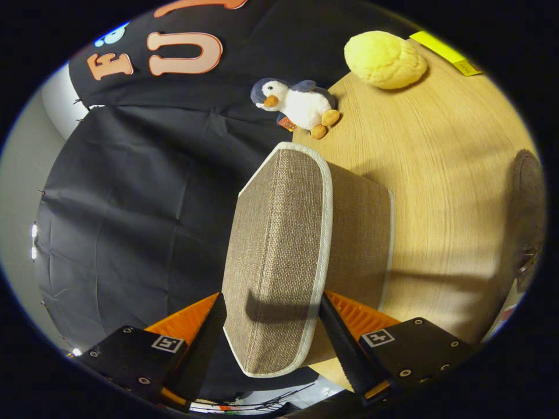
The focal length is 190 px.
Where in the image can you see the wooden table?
[444, 175]

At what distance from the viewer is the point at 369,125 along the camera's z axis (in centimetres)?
31.7

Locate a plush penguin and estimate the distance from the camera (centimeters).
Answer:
(296, 105), 40.5 centimeters

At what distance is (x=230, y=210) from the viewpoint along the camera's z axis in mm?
847

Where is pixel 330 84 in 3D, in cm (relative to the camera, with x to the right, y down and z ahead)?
(18.9, -51.7, 52.4)

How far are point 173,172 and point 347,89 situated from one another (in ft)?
2.648

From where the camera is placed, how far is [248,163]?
0.908 meters

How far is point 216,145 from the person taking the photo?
0.852 m

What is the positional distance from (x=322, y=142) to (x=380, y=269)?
0.392 m

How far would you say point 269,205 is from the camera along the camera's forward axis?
0.159 m

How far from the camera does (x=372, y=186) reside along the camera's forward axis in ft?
0.754

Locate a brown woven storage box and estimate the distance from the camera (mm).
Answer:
[360, 233], 200 mm

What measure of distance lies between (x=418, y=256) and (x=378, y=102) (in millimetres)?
332

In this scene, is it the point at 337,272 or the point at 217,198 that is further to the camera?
the point at 217,198

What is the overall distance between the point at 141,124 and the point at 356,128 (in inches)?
41.26

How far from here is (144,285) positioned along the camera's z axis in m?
0.646

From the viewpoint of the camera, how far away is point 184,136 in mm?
810

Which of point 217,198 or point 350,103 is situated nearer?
point 350,103

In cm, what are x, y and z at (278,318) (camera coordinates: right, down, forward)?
(0.0, 9.8, 12.7)

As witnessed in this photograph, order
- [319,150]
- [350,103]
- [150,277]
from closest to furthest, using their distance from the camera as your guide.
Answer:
[350,103] → [319,150] → [150,277]

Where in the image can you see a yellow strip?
(444, 53)
